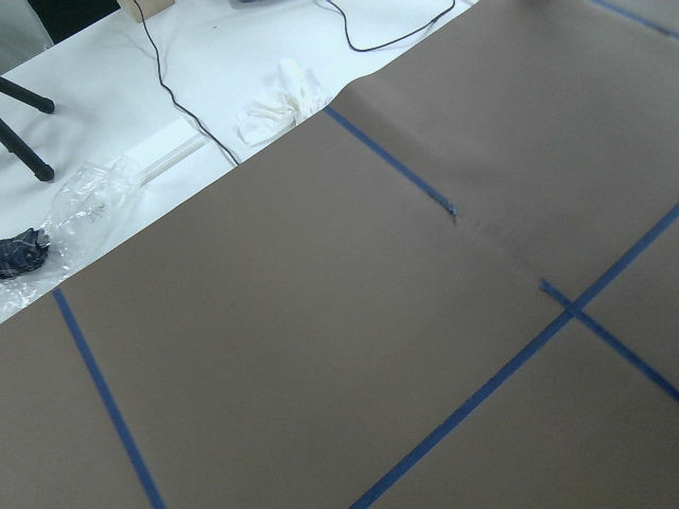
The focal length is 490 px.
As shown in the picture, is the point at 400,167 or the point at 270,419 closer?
the point at 270,419

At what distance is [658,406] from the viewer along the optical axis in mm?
417

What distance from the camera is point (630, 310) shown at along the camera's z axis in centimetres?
46.3

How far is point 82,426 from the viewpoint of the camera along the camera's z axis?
0.476 meters

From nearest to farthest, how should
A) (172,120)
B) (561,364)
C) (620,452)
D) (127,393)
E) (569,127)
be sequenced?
(620,452) < (561,364) < (127,393) < (569,127) < (172,120)

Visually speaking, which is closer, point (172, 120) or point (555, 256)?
point (555, 256)

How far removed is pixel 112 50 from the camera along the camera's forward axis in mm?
964

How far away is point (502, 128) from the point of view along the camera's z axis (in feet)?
1.953

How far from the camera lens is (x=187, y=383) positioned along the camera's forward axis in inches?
19.11

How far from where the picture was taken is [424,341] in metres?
0.474

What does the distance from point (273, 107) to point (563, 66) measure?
1.423 feet

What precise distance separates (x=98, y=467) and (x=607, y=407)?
1.508 feet

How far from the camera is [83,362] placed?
51.2 cm

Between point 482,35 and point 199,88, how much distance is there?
48.2 centimetres

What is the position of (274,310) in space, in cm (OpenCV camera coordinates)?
(-6.8, 5.6, 51.3)

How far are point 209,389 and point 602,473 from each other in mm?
352

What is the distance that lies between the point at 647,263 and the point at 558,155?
15.6 cm

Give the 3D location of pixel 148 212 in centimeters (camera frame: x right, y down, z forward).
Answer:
(-28.3, -6.5, 72.7)

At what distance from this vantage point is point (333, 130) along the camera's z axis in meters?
0.631

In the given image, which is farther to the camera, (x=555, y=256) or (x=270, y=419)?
(x=555, y=256)

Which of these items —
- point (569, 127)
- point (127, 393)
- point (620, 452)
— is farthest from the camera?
point (569, 127)

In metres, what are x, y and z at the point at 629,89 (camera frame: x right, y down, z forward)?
(0.354, -0.204, 0.599)

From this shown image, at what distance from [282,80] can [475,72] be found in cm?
34.7
